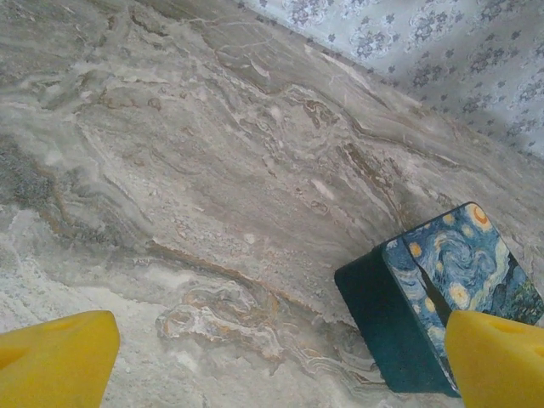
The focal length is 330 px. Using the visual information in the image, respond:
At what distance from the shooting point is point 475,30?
48.3cm

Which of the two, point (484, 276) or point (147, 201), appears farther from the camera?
point (484, 276)

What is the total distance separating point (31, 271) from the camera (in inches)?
9.02

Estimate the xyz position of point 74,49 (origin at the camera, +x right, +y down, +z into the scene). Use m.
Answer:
(-0.200, -0.153, 0.326)

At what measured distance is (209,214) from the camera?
0.31 m

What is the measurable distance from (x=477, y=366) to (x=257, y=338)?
0.22m

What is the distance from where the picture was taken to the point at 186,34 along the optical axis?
0.40 metres

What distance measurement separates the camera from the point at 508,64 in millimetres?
522

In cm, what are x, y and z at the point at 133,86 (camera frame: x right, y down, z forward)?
(-14.4, -12.0, 33.6)

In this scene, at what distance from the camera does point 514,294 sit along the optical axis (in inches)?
12.63

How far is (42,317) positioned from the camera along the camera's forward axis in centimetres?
22.0

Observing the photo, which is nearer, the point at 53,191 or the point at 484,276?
the point at 53,191

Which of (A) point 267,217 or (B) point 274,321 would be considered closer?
(B) point 274,321

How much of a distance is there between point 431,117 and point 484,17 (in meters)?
0.15

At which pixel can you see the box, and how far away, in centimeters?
(443,306), 27.4 centimeters

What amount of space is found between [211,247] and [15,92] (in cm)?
21.3

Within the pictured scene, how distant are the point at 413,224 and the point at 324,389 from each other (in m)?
0.23

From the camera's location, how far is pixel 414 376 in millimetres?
272
